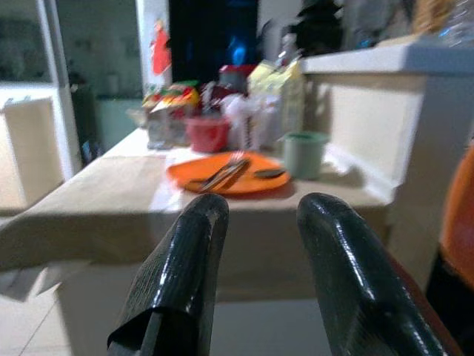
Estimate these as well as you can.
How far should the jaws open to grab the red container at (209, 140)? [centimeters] 10.3 cm
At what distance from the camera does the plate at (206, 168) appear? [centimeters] 62.2 cm
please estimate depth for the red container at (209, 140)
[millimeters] 766 mm
